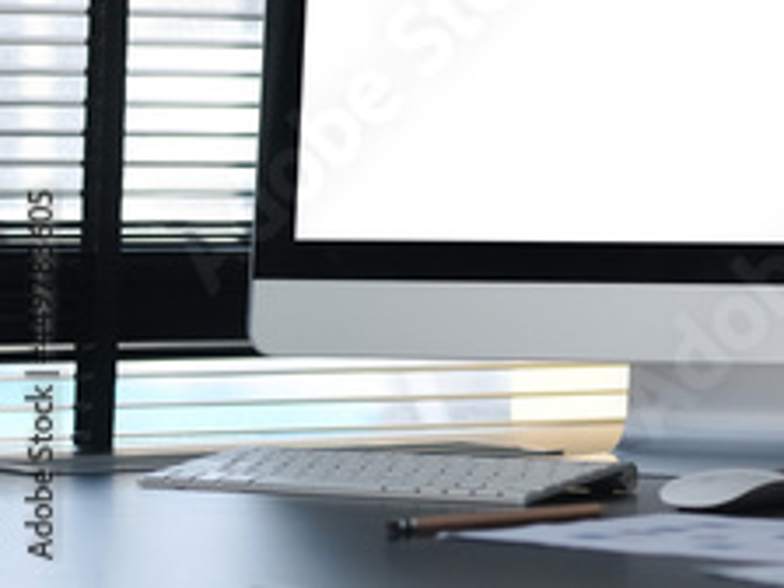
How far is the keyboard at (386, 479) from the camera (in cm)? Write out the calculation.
Opposite edges: (148, 473), (633, 485)
Real size across the line of sight ≈ 33.0 cm
Size in pixels = sqrt((633 - 148)^2 + (485 - 473)^2) = 485 px
Focal length ≈ 4610 px
Depth = focal length * real size / size in pixels = 4610 * 33.0 / 485 = 313.7 cm
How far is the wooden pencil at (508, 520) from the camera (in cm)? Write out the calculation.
Opposite edges: (388, 528), (605, 508)
Real size across the line of sight ≈ 13.9 cm
Size in pixels = sqrt((605 - 388)^2 + (528 - 508)^2) = 218 px
Depth = focal length * real size / size in pixels = 4610 * 13.9 / 218 = 293.9 cm
